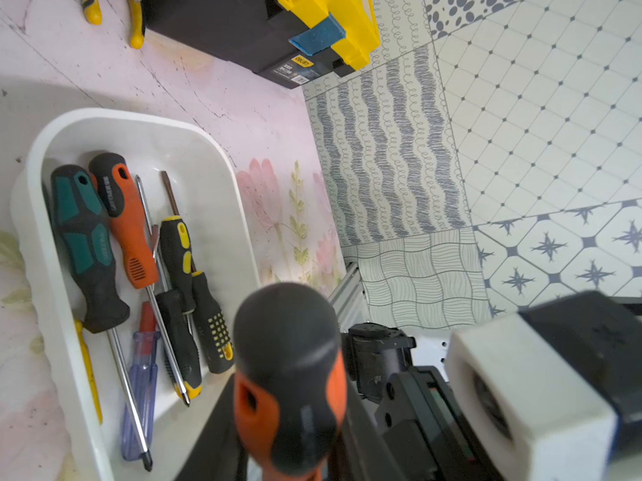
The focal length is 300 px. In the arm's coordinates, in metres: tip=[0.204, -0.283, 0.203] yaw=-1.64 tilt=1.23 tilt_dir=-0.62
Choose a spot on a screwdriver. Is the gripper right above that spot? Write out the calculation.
Screwdriver: pixel (81, 223)
Going straight down, the gripper lands at: (91, 385)
Gap right in the picture ≈ -0.019 m
Gap up in the picture ≈ 0.089 m
Picture right, in the arm's axes = (cos(yaw), sin(yaw)) = (cos(-1.64), sin(-1.64)) = (-0.069, -0.998)
Picture up, in the arm's axes = (-sin(yaw), cos(yaw)) = (0.998, -0.069)
Move = gap right · picture right + gap up · picture up = -0.019 · (-0.069, -0.998) + 0.089 · (0.998, -0.069) = (0.090, 0.013) m
Goal = tip + move = (0.204, -0.283) + (0.090, 0.013) = (0.294, -0.270) m
Length of the move = √(0.090² + 0.013²) = 0.091 m
Lined up (within 0.02 m)? 0.091 ≥ 0.02, so no
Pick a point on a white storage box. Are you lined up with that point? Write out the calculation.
White storage box: pixel (157, 144)
Going straight down, the gripper lands at: (91, 385)
Gap right in the picture ≈ 0.017 m
Gap up in the picture ≈ 0.175 m
Picture right, in the arm's axes = (cos(yaw), sin(yaw)) = (cos(-1.64), sin(-1.64)) = (-0.069, -0.998)
Picture up, in the arm's axes = (-sin(yaw), cos(yaw)) = (0.998, -0.069)
Move = gap right · picture right + gap up · picture up = 0.017 · (-0.069, -0.998) + 0.175 · (0.998, -0.069) = (0.173, -0.029) m
Goal = tip + move = (0.204, -0.283) + (0.173, -0.029) = (0.377, -0.312) m
Length of the move = √(0.173² + (-0.029)²) = 0.175 m
Lined up (within 0.02 m)? 0.175 ≥ 0.02, so no
